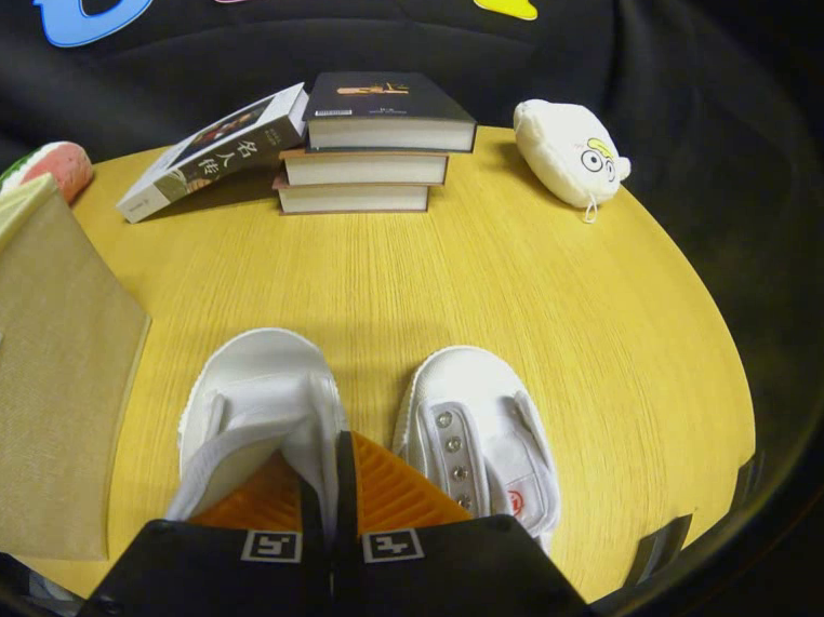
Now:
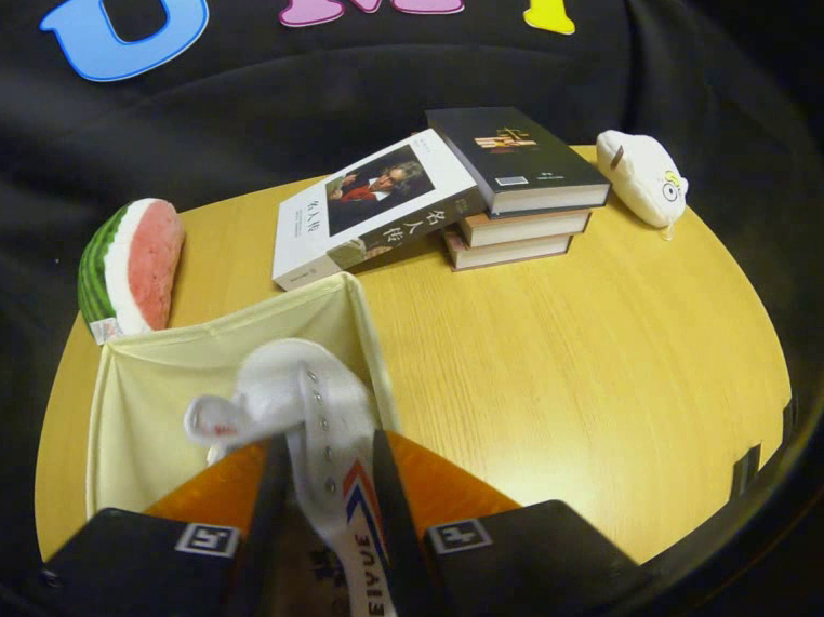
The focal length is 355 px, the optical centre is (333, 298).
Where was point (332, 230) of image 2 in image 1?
[171, 165]
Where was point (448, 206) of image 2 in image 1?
[258, 137]
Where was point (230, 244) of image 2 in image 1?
[119, 185]
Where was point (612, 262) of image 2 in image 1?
[489, 226]
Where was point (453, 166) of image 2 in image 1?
[285, 104]
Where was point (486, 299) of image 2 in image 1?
[296, 244]
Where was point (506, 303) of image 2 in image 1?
[317, 249]
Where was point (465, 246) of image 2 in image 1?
[285, 185]
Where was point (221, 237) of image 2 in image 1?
[118, 179]
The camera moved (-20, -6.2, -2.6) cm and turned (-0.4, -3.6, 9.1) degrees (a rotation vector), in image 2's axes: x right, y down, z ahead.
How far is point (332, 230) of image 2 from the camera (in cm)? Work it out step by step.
Match in image 1: (171, 165)
Lens distortion: too large to triangulate
Depth by eye ≈ 40.8 cm
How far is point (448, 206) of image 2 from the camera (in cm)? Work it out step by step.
Match in image 1: (258, 137)
Lens distortion: too large to triangulate
Depth by eye ≈ 34.3 cm
